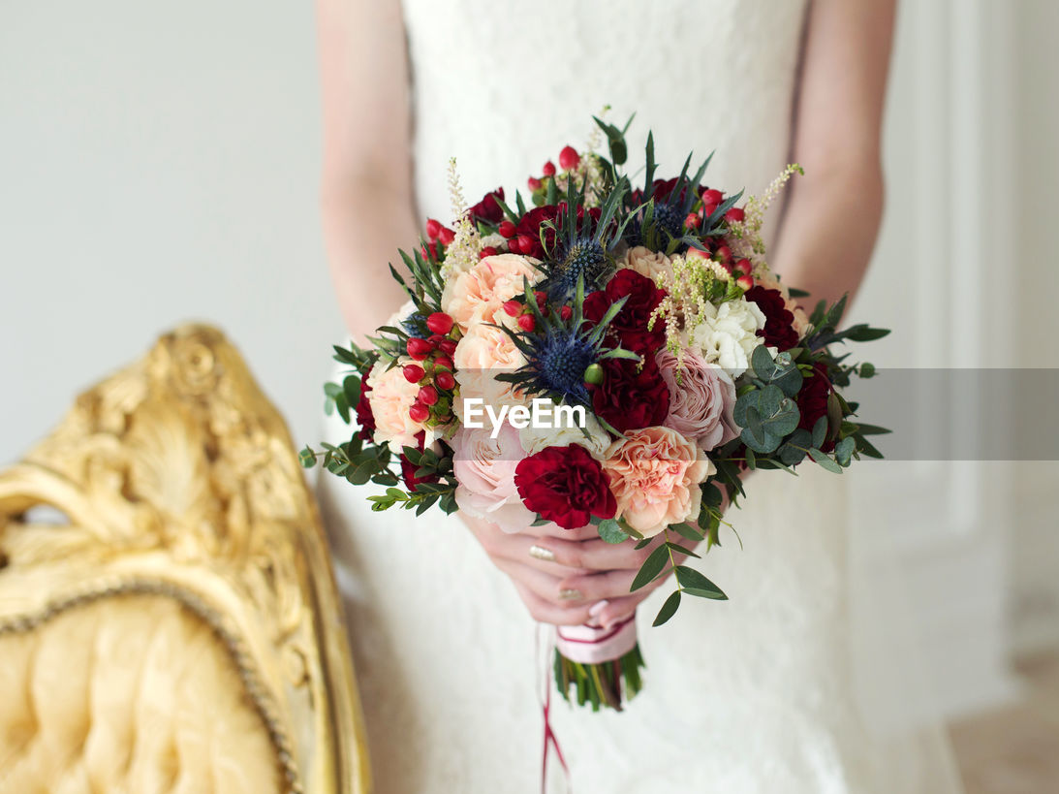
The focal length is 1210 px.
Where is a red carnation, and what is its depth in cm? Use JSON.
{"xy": [565, 486], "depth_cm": 65.2}
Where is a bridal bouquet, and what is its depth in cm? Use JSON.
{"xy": [601, 376], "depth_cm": 65.6}
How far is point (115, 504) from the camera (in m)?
0.921
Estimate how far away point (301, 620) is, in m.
0.929
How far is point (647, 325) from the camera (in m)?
0.666
